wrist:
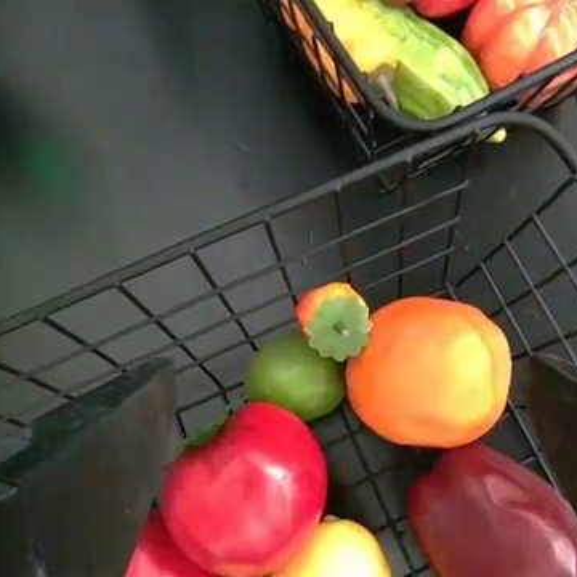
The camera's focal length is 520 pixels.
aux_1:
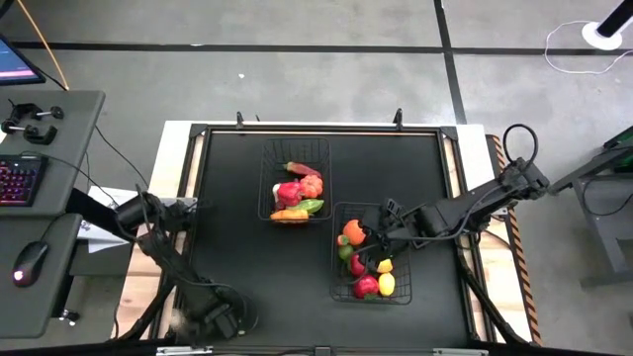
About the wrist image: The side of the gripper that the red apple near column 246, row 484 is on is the left.
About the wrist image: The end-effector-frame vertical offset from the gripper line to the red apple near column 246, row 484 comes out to 8.6 centimetres down.
